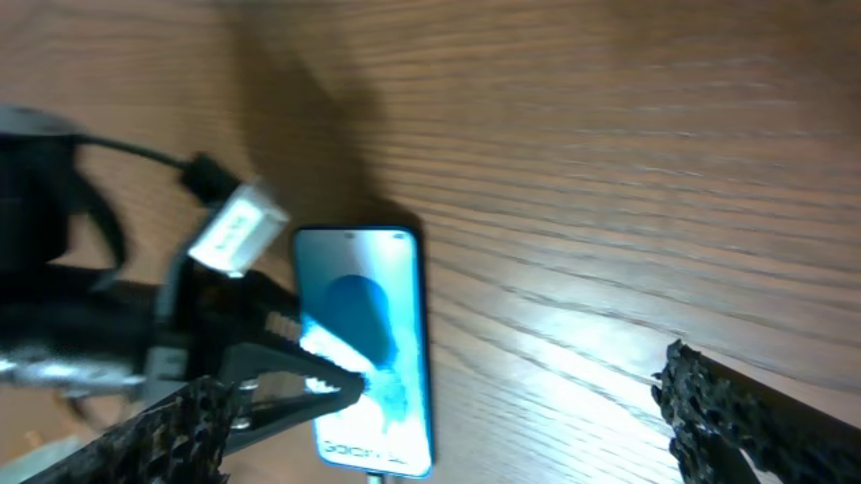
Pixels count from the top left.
Relative to the end effector, the phone at (357, 262) falls on the left.
Along the tool axis, the phone at (357, 262) sits beyond the tool tip by 14.3 centimetres.
